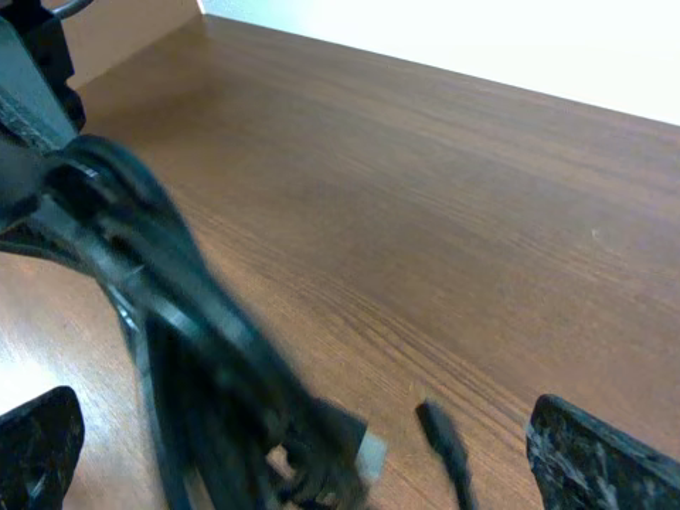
Of pixel (223, 387) and pixel (394, 335), which sits deeper in the scene? Return JSON.
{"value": "pixel (394, 335)"}
is pixel (384, 371) behind pixel (114, 125) depth-wise
Return JSON.
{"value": false}
Out of pixel (376, 381) and pixel (435, 85), which one is the farther away? Return JSON.
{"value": "pixel (435, 85)"}
Distance of pixel (126, 475) from the lens in mm? Return JSON.
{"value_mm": 371}
